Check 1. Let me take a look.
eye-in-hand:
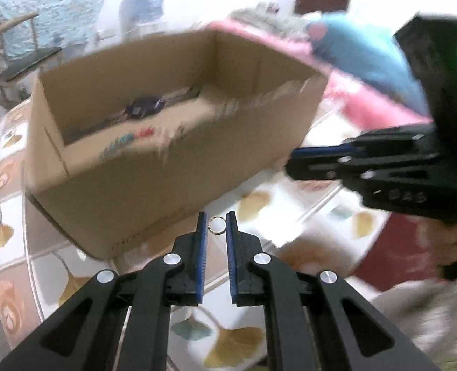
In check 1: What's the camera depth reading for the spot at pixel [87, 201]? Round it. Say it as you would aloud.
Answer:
Ten centimetres
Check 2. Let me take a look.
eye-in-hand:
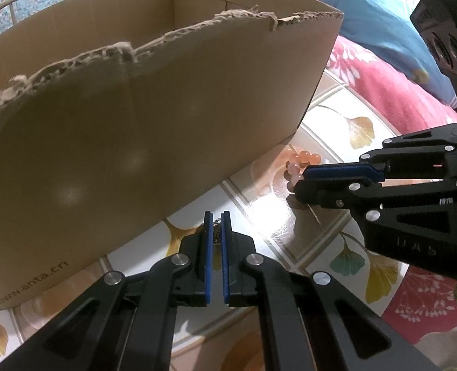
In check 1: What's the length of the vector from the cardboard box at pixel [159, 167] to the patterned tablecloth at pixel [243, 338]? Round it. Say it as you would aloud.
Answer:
Fourteen centimetres
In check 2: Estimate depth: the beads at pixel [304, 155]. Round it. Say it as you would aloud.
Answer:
Seventeen centimetres
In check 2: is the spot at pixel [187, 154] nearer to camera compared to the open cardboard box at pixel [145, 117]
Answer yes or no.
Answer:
No
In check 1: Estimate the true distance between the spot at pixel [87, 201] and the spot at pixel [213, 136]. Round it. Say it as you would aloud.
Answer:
Nine centimetres
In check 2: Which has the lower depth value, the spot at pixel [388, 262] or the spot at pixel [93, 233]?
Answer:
The spot at pixel [93, 233]
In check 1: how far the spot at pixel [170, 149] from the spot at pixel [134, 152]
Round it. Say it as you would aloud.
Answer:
Two centimetres
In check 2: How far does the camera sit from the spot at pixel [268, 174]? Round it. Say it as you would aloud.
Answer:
Sixteen centimetres
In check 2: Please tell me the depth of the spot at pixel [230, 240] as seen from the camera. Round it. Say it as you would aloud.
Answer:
Ten centimetres
